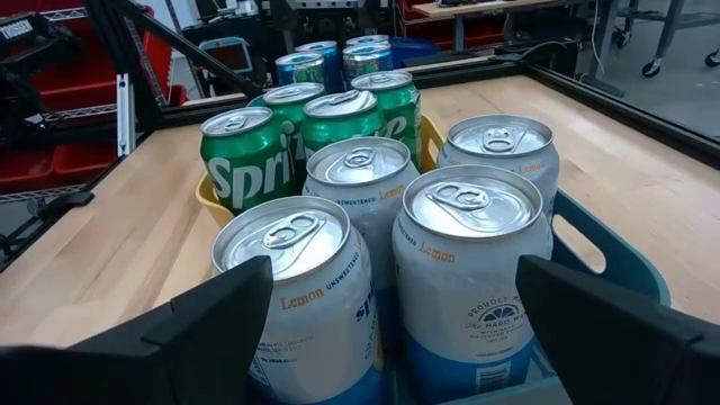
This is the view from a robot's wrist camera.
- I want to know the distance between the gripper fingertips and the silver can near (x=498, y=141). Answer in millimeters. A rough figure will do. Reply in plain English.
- The Euclidean distance from the gripper fingertips to the silver can near (x=498, y=141) is 115 mm.
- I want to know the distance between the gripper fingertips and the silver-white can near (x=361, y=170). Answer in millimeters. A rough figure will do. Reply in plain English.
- The Euclidean distance from the gripper fingertips to the silver-white can near (x=361, y=170) is 83 mm.
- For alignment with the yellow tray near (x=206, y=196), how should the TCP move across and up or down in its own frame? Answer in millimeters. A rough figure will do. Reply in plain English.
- The alignment correction needed for the yellow tray near (x=206, y=196) in the gripper's own frame is 131 mm to the left and 38 mm down.
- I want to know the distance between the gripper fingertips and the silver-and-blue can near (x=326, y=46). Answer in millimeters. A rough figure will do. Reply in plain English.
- The Euclidean distance from the gripper fingertips to the silver-and-blue can near (x=326, y=46) is 365 mm.
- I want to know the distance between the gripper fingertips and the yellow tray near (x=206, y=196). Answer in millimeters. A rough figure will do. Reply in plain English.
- The Euclidean distance from the gripper fingertips to the yellow tray near (x=206, y=196) is 221 mm.
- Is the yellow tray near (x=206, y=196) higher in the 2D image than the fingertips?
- Yes.
